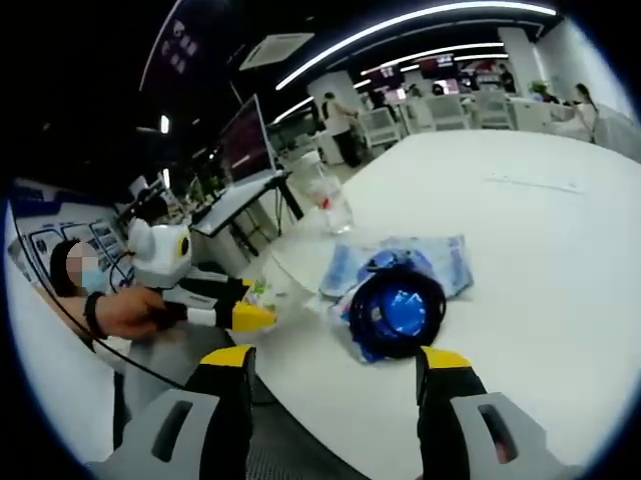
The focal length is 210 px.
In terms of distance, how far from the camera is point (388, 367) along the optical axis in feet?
0.65

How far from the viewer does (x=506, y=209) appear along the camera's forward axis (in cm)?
28.8

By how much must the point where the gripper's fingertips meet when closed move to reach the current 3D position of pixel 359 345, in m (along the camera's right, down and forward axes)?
(0.023, 0.059, 0.107)

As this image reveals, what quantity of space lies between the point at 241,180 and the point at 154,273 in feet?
1.97

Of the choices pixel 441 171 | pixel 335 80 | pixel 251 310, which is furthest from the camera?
pixel 335 80

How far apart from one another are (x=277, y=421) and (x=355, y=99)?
475.5 centimetres

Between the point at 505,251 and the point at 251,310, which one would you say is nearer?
the point at 251,310

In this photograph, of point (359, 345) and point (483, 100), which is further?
point (483, 100)

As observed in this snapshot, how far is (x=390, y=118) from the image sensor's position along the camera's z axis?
7.763ft

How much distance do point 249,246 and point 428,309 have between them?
1.63 m

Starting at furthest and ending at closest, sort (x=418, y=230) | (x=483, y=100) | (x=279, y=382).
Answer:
(x=483, y=100) → (x=418, y=230) → (x=279, y=382)

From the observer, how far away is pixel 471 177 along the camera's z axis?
16.53 inches

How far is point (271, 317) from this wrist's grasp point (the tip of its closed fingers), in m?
0.12

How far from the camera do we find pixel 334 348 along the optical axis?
0.24 meters

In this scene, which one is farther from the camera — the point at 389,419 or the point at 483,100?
the point at 483,100

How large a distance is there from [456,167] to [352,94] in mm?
4256

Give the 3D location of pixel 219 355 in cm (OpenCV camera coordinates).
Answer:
(-5.7, 5.4, 8.9)

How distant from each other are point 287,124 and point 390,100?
7.594 ft

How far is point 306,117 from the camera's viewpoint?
3931 mm

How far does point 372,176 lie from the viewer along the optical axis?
0.67 m

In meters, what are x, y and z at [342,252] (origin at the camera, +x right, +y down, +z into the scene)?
(0.020, 0.004, 0.356)

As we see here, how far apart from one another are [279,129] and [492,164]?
15.392ft

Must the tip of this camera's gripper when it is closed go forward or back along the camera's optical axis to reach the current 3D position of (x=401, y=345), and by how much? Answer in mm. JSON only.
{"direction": "forward", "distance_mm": 75}

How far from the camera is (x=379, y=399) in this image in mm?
173

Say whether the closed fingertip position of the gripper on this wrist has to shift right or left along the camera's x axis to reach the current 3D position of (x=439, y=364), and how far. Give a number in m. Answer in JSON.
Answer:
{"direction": "right", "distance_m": 0.032}

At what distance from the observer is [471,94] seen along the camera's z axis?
5.841 feet

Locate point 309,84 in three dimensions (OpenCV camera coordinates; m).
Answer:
(-0.429, -3.519, 3.482)
